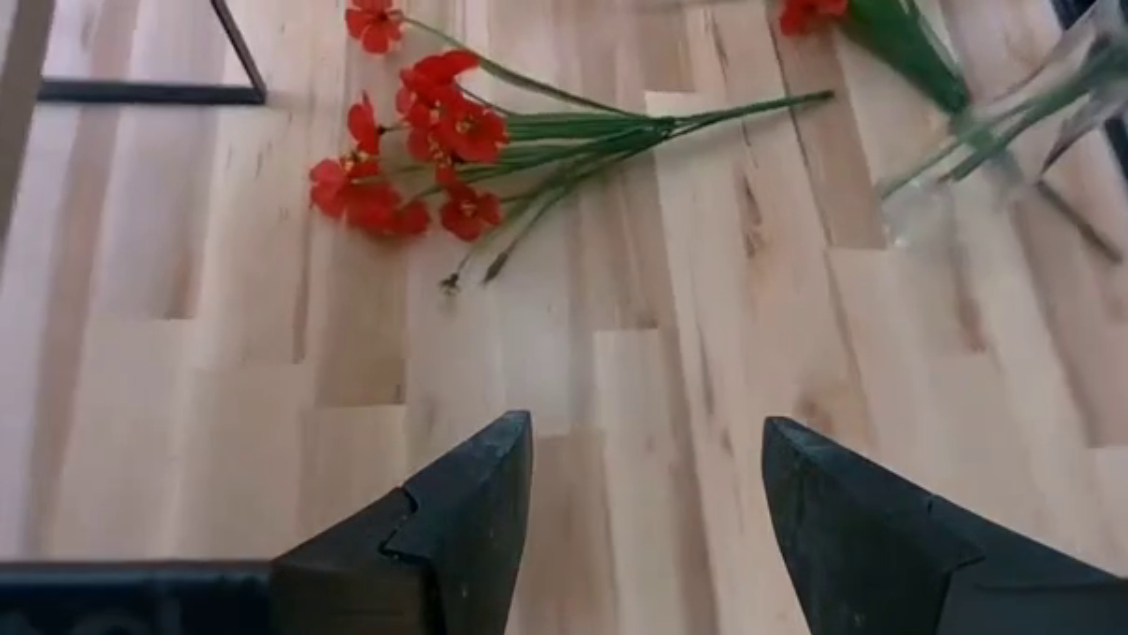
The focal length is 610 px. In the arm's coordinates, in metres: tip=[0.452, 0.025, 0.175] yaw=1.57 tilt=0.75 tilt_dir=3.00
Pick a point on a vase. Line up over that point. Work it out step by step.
Vase: at (1106, 68)
Going straight down, the gripper lands at: (576, 531)
Offset right in the image ≈ 0.194 m
Offset up in the image ≈ 0.163 m
Image right, in the arm's axes = (cos(yaw), sin(yaw)) = (cos(1.57), sin(1.57)) = (0.001, 1.000)
Image up, in the arm's axes = (-sin(yaw), cos(yaw)) = (-1.000, 0.001)
Move = offset right × image right + offset up × image up = 0.194 × (0.001, 1.000) + 0.163 × (-1.000, 0.001) = (-0.163, 0.194) m
New position = tip + move = (0.452, 0.025) + (-0.163, 0.194) = (0.289, 0.219) m
Length of the move = √((-0.163)² + 0.194²) = 0.253 m
Already lined up (within 0.02 m)? 0.253 ≥ 0.02, so no
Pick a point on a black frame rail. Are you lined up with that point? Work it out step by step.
Black frame rail: at (84, 92)
Going straight down, the gripper lands at: (576, 531)
Offset right in the image ≈ -0.243 m
Offset up in the image ≈ 0.196 m
Image right, in the arm's axes = (cos(yaw), sin(yaw)) = (cos(1.57), sin(1.57)) = (0.001, 1.000)
Image up, in the arm's axes = (-sin(yaw), cos(yaw)) = (-1.000, 0.001)
Move = offset right × image right + offset up × image up = -0.243 × (0.001, 1.000) + 0.196 × (-1.000, 0.001) = (-0.196, -0.243) m
New position = tip + move = (0.452, 0.025) + (-0.196, -0.243) = (0.256, -0.218) m
Length of the move = √((-0.196)² + (-0.243)²) = 0.312 m
Lined up (within 0.02 m)? 0.312 ≥ 0.02, so no
